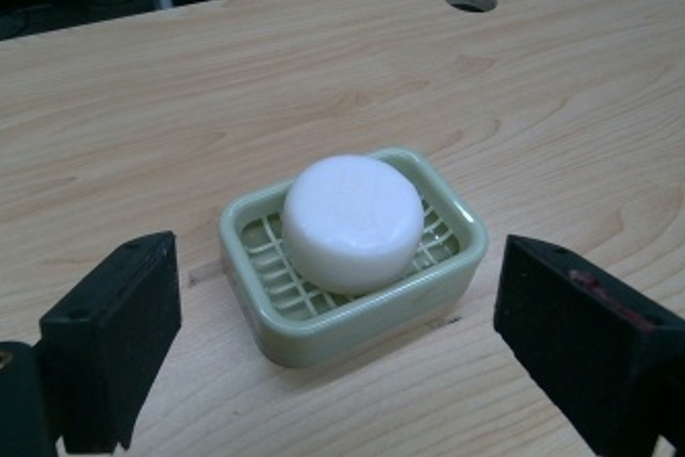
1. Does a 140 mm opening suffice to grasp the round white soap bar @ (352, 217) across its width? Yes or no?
yes
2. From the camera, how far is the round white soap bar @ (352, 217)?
197 mm
